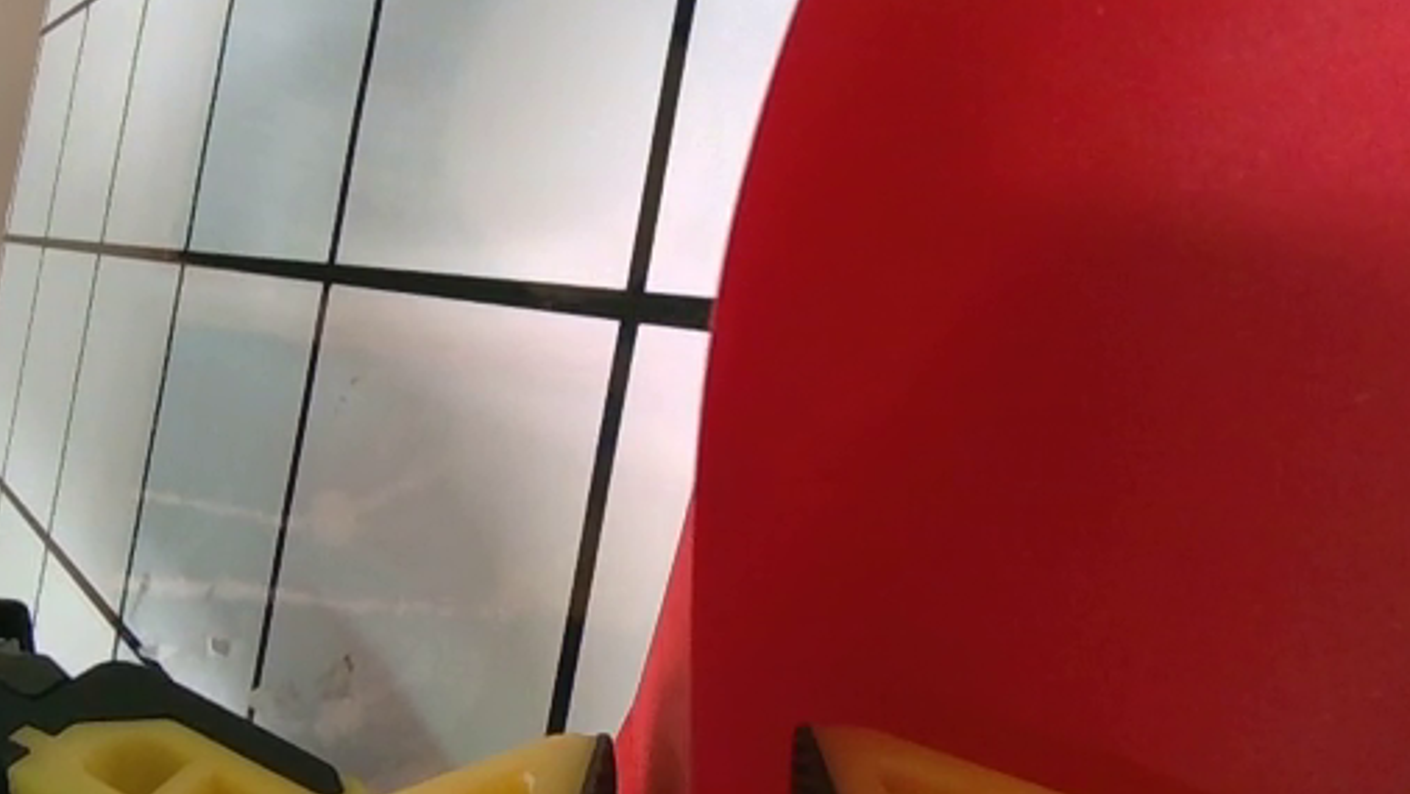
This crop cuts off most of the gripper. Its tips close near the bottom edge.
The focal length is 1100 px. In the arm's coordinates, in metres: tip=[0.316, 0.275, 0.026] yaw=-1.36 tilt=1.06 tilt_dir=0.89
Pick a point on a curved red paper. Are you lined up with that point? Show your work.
Curved red paper: pixel (1141, 466)
Spot straight below the gripper: (813, 779)
Error right in the image ≈ 0.036 m
Error up in the image ≈ 0.023 m
Image right, in the arm's axes = (cos(yaw), sin(yaw)) = (cos(-1.36), sin(-1.36)) = (0.209, -0.978)
Image up, in the arm's axes = (-sin(yaw), cos(yaw)) = (0.978, 0.209)
Move = error right × image right + error up × image up = 0.036 × (0.209, -0.978) + 0.023 × (0.978, 0.209) = (0.030, -0.030) m
Goal = tip + move = (0.316, 0.275) + (0.030, -0.030) = (0.346, 0.245) m
Length of the move = √(0.030² + (-0.030)²) = 0.042 m
Lined up (within 0.02 m)? 0.042 ≥ 0.02, so no
